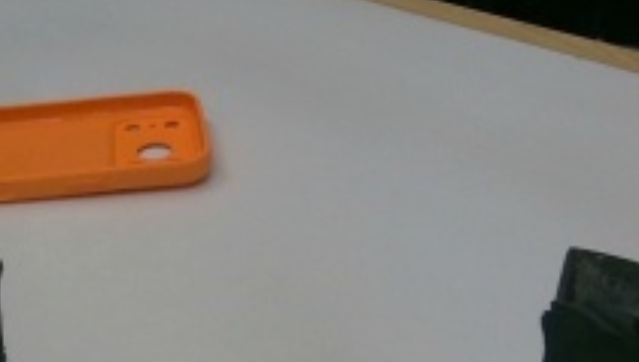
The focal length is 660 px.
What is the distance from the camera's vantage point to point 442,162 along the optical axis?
32.7 cm

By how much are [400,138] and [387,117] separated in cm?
2.5

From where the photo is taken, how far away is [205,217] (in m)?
0.275

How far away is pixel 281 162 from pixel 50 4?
282 mm

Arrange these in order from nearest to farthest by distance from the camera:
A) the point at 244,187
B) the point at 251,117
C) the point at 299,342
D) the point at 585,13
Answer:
the point at 299,342, the point at 244,187, the point at 251,117, the point at 585,13

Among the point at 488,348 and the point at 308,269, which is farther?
the point at 308,269

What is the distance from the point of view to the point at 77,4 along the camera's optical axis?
491 mm

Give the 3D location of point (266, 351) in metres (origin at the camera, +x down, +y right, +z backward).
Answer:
(0.056, -0.018, -0.215)

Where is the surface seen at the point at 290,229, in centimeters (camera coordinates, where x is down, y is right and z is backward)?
(2.0, -1.3, -27.3)

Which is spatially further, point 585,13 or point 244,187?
point 585,13

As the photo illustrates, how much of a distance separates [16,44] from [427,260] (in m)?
0.315

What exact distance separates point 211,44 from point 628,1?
1594 mm

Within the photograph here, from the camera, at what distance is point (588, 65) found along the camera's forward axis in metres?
0.435

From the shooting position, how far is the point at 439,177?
1.031 ft

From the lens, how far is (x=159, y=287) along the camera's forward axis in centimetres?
23.6

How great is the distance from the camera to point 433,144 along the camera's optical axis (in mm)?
342

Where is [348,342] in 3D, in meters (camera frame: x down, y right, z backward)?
(0.054, 0.009, -0.221)

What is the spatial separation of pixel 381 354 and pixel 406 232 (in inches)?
2.77

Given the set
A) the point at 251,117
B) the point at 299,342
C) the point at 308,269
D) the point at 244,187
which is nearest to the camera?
the point at 299,342

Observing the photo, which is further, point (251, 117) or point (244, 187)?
point (251, 117)

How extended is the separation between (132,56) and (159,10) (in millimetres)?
83

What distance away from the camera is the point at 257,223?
0.903ft

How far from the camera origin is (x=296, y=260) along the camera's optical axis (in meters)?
0.256
